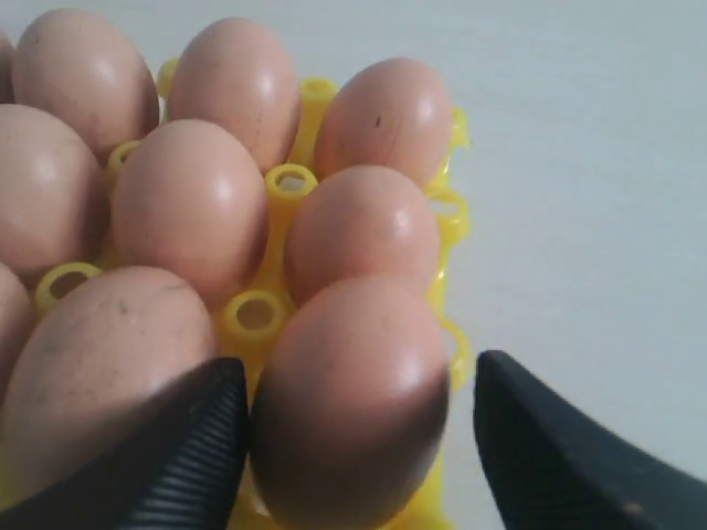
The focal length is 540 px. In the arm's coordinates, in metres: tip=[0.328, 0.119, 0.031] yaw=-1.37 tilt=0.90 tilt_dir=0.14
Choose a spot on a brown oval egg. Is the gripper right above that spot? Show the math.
Brown oval egg: pixel (234, 82)
Where the gripper would land: (358, 396)
Offset right in the image: about -0.037 m
Offset up in the image: about 0.088 m
Image right, in the arm's axes = (cos(yaw), sin(yaw)) = (cos(-1.37), sin(-1.37)) = (0.199, -0.980)
Image up, in the arm's axes = (-sin(yaw), cos(yaw)) = (0.980, 0.199)
Move = offset right * image right + offset up * image up = -0.037 * (0.199, -0.980) + 0.088 * (0.980, 0.199) = (0.079, 0.054) m
New position = tip + move = (0.328, 0.119) + (0.079, 0.054) = (0.407, 0.173) m
Distance to move = sqrt(0.079^2 + 0.054^2) = 0.096 m
Lined up (within 0.02 m)? 0.096 >= 0.02, so no
